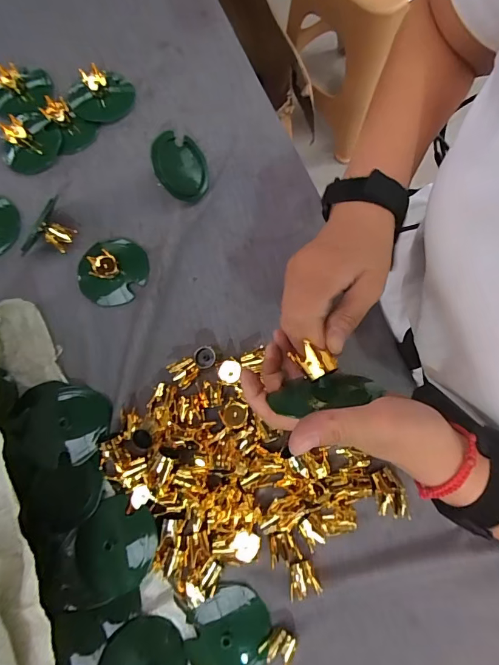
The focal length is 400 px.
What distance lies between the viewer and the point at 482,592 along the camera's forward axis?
376 millimetres

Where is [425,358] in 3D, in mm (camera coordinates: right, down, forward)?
(141, 20, 313)

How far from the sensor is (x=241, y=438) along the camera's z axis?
398 mm

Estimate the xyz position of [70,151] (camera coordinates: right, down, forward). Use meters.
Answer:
(-0.216, -0.222, 0.484)

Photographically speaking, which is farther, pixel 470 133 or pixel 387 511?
pixel 387 511

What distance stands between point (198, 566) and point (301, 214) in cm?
36.2

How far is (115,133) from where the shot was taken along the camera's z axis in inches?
18.89

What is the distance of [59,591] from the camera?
0.38m

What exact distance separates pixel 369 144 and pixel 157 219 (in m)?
0.25

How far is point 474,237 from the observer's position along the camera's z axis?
235mm

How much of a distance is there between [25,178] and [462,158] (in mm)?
470

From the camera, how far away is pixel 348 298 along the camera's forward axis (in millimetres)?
268

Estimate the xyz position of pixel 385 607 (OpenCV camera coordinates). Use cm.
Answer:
(12.5, 24.9, 38.3)

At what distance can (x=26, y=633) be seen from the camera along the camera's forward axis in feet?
1.05

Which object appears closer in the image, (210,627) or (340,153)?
(210,627)

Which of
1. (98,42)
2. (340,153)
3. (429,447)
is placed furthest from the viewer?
(340,153)

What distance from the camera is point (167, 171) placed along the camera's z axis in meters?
0.42

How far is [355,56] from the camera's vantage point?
0.92 metres

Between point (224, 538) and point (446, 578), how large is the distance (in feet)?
0.68

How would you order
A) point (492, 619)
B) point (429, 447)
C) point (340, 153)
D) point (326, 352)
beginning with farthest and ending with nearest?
1. point (340, 153)
2. point (492, 619)
3. point (326, 352)
4. point (429, 447)

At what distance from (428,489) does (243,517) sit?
0.646ft

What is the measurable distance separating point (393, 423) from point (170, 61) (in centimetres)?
52.1
